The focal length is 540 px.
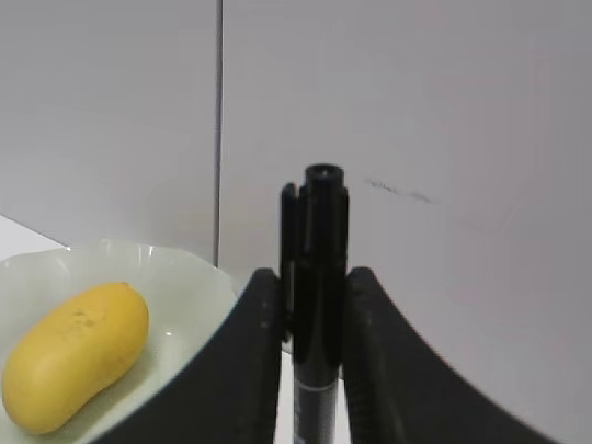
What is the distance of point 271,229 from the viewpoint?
15.44 inches

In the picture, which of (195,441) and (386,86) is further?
(386,86)

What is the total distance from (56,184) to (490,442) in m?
0.518

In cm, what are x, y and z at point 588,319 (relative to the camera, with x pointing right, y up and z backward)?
(16.0, -5.3, -29.2)

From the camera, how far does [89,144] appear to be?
1.532 ft

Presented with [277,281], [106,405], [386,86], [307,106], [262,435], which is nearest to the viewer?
[262,435]

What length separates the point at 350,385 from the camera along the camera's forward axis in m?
0.108

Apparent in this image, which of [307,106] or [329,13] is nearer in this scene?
[329,13]

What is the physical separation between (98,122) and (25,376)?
209 millimetres

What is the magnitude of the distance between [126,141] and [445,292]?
0.276m

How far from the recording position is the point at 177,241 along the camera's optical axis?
17.88 inches

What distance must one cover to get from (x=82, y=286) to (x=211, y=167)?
0.143m

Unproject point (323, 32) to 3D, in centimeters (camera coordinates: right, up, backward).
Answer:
(1.6, 11.2, -31.4)

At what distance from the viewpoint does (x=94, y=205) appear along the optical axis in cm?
49.5

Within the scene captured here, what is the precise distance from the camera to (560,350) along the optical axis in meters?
0.307

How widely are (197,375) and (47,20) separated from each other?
440 millimetres

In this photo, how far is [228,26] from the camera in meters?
0.348

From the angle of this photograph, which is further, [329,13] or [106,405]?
[106,405]

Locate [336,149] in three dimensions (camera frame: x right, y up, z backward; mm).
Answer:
(25, 46, -338)

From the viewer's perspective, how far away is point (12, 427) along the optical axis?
351mm

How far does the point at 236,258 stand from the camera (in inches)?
16.67

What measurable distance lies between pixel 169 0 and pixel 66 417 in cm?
27.5

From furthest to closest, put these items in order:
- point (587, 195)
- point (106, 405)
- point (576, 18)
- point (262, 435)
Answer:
1. point (106, 405)
2. point (587, 195)
3. point (576, 18)
4. point (262, 435)
